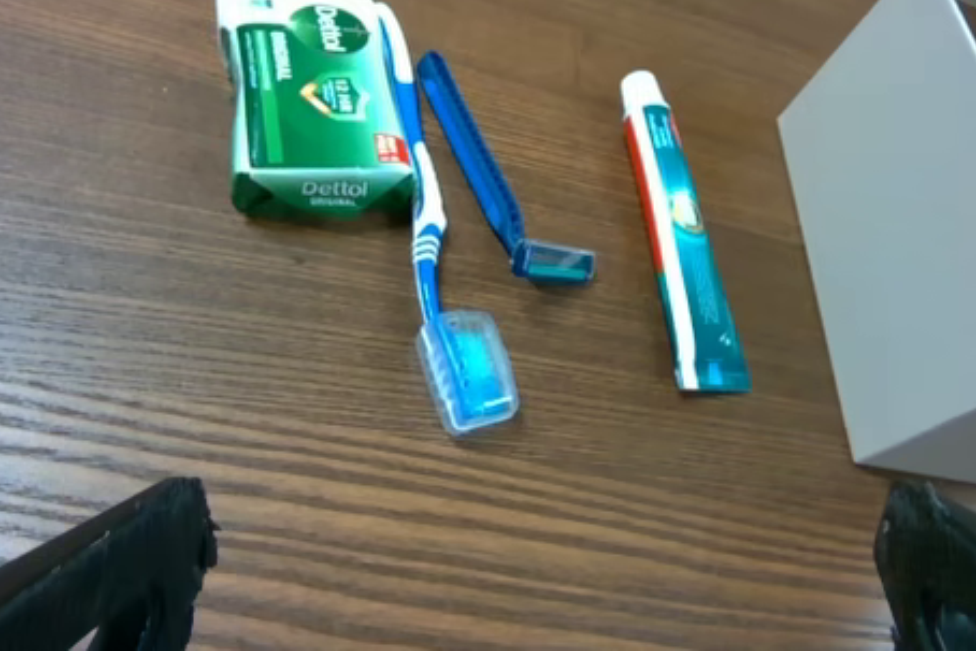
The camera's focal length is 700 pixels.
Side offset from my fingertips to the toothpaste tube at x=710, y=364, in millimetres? right: 58 millimetres
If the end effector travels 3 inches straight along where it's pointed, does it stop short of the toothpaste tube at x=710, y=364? yes
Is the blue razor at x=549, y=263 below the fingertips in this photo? no
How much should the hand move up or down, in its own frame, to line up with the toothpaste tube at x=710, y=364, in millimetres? down: 68 millimetres
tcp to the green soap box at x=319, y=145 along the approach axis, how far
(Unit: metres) 0.140 metres
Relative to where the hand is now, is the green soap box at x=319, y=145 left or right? left
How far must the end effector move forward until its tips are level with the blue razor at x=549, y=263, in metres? 0.151 metres
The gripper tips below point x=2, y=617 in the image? no
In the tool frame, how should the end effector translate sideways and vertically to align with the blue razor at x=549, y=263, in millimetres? right: 1 millimetre, down: 35 millimetres
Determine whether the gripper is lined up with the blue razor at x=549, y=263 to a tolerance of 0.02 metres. no
